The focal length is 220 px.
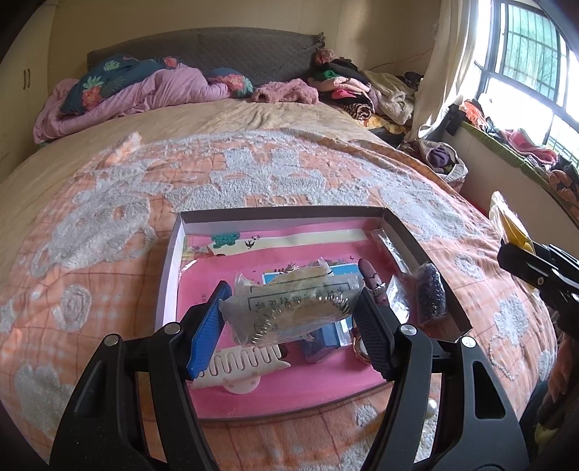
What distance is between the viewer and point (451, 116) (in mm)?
1310

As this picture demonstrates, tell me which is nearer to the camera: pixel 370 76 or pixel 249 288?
pixel 249 288

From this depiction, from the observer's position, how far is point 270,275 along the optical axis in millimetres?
245

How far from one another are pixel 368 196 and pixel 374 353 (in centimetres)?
38.5

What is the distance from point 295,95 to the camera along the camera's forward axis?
119.0 centimetres

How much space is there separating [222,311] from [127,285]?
0.180 metres

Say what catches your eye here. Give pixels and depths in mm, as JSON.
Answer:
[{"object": "pink-lined box", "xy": [170, 268], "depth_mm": 202}]

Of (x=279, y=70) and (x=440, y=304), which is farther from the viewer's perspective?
(x=279, y=70)

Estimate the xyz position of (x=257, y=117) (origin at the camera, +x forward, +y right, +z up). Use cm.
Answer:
(81.5, -12.6, 45.7)

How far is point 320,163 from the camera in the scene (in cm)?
51.6

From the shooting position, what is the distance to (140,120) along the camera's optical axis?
78.4 cm

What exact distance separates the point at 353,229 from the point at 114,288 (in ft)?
1.080

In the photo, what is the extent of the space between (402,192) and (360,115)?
1.158 meters

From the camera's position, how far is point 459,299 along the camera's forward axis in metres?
0.234

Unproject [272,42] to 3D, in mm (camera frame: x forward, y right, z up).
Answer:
(1355, -138, 1563)

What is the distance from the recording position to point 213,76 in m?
1.073

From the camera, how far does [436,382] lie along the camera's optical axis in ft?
0.514

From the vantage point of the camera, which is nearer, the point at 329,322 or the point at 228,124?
the point at 329,322
